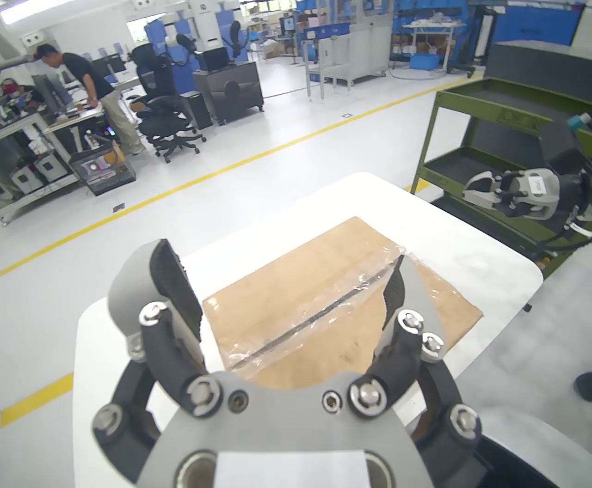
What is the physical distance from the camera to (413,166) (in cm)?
190.1

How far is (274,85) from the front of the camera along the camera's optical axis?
4530 mm

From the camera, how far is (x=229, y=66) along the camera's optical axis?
10.049ft

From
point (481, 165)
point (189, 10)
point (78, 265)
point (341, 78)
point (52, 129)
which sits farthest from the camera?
point (341, 78)

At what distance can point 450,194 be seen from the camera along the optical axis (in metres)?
1.372

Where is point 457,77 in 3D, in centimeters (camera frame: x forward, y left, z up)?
(346.1, -286.4, 285.8)

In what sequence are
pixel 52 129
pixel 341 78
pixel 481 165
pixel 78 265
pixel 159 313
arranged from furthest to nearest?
pixel 341 78
pixel 52 129
pixel 78 265
pixel 481 165
pixel 159 313

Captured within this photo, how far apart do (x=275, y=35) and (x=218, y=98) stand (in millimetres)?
4735

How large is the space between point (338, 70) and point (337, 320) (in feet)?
14.646

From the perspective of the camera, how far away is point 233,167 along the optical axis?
234.7 cm

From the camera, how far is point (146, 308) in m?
0.082

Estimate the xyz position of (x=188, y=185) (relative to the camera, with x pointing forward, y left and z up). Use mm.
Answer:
(2241, 1023, 631)

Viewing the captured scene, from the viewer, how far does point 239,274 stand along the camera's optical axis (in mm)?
570

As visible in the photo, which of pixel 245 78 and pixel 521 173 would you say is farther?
pixel 245 78

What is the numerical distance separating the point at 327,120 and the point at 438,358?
10.835 feet

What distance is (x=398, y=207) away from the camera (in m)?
0.655

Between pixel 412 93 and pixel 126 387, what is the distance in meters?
4.303

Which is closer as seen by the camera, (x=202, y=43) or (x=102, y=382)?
(x=102, y=382)

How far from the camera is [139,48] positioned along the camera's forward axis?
7.647 ft

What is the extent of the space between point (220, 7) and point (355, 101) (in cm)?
226.5

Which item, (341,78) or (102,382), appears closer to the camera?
(102,382)

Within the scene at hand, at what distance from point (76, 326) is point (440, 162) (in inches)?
88.38

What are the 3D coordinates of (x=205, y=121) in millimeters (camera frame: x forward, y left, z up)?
(3337, 1275, 1932)
